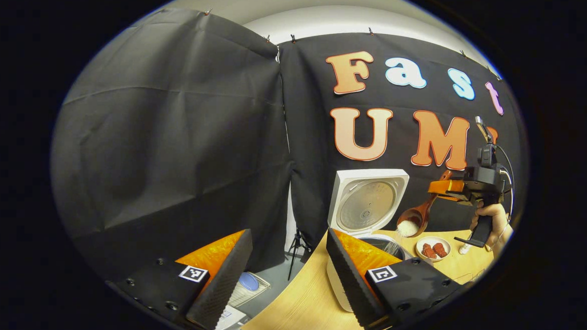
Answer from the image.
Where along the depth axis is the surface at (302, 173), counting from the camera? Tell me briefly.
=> The surface at (302, 173) is at a depth of 99.1 cm.
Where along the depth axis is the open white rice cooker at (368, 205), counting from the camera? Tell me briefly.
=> The open white rice cooker at (368, 205) is at a depth of 39.7 cm.
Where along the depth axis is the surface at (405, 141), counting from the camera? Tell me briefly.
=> The surface at (405, 141) is at a depth of 65.0 cm.
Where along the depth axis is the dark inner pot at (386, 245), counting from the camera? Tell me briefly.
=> The dark inner pot at (386, 245) is at a depth of 38.8 cm.
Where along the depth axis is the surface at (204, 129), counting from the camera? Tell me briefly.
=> The surface at (204, 129) is at a depth of 48.0 cm.
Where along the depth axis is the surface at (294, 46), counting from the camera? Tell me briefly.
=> The surface at (294, 46) is at a depth of 86.8 cm.
